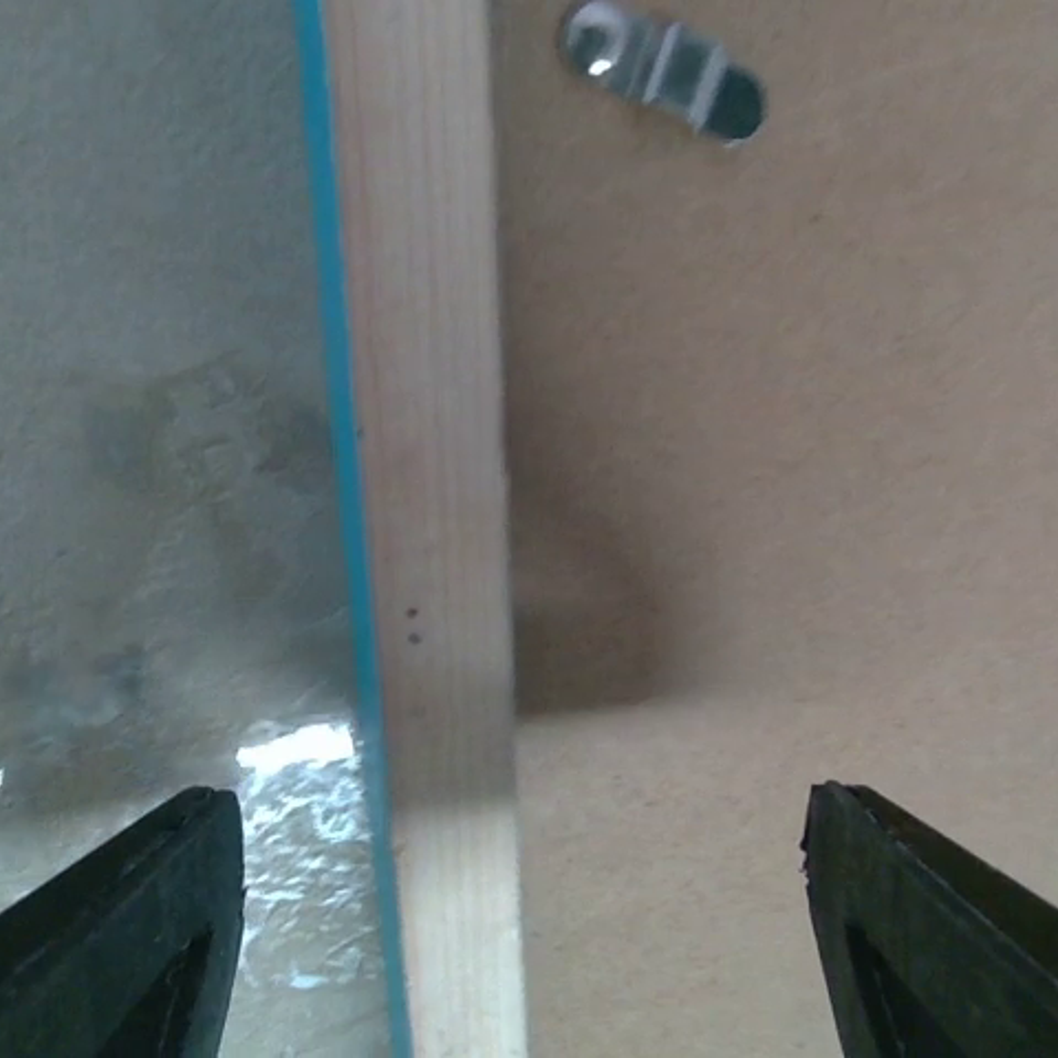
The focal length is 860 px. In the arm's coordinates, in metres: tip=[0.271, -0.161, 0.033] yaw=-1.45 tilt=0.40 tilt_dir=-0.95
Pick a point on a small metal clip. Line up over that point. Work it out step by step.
Small metal clip: pixel (655, 65)
Where the gripper would land: (516, 821)
Offset right in the image ≈ 0.023 m
Offset up in the image ≈ 0.084 m
Image right, in the arm's axes = (cos(yaw), sin(yaw)) = (cos(-1.45), sin(-1.45)) = (0.121, -0.993)
Image up, in the arm's axes = (-sin(yaw), cos(yaw)) = (0.993, 0.121)
Move = offset right · image right + offset up · image up = 0.023 · (0.121, -0.993) + 0.084 · (0.993, 0.121) = (0.086, -0.013) m
Target = tip + move = (0.271, -0.161) + (0.086, -0.013) = (0.357, -0.174) m
Distance to move = √(0.086² + (-0.013)²) = 0.087 m
Lined up before the move (within 0.02 m)? 0.087 ≥ 0.02, so no
